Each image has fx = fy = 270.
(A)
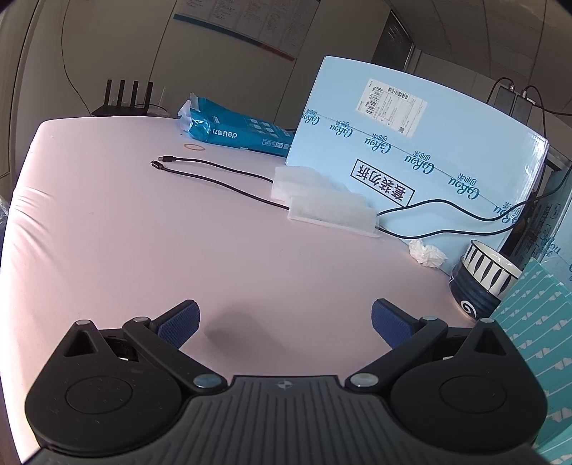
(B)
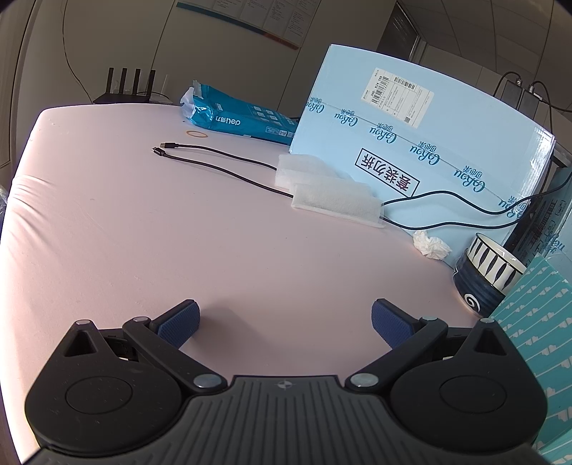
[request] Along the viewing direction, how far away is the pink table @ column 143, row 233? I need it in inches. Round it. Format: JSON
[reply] {"answer_in": 7}
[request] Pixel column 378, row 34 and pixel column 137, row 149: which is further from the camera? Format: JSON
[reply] {"answer": "pixel column 378, row 34"}
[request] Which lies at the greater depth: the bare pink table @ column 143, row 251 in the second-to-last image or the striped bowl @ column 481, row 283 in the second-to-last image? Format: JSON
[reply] {"answer": "striped bowl"}
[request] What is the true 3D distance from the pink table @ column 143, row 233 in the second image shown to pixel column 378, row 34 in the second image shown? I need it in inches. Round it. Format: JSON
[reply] {"answer_in": 126}
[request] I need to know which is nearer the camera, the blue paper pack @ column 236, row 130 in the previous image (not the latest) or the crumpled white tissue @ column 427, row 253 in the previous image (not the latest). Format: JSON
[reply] {"answer": "crumpled white tissue"}
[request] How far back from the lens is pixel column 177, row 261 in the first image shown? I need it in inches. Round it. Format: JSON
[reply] {"answer_in": 7}
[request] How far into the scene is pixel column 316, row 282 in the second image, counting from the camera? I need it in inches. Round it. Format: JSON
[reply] {"answer_in": 8}
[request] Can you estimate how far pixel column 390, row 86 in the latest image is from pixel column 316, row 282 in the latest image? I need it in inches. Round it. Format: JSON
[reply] {"answer_in": 14}
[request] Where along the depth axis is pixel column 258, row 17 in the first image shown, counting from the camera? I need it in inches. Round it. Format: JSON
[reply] {"answer_in": 54}
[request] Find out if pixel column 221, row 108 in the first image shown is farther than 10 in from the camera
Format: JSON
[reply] {"answer": true}
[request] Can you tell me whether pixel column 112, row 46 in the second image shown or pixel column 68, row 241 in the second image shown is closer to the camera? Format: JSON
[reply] {"answer": "pixel column 68, row 241 in the second image shown"}
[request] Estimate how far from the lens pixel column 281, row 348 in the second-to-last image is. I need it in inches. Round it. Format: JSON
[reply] {"answer_in": 6}
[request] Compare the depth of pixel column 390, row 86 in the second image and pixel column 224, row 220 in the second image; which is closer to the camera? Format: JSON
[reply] {"answer": "pixel column 224, row 220 in the second image"}
